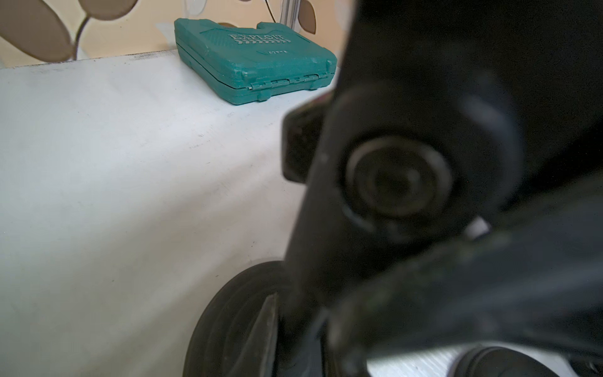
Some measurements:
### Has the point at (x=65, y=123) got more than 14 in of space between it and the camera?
no

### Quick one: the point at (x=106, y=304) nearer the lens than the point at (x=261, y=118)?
yes

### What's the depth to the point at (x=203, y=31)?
roughly 13.4 in

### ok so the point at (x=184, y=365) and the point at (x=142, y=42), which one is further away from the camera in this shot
the point at (x=142, y=42)

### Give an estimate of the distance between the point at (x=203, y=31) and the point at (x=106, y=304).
roughly 14.7 in

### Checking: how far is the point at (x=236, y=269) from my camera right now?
roughly 6.6 in

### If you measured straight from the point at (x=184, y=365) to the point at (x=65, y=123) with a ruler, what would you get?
roughly 10.4 in

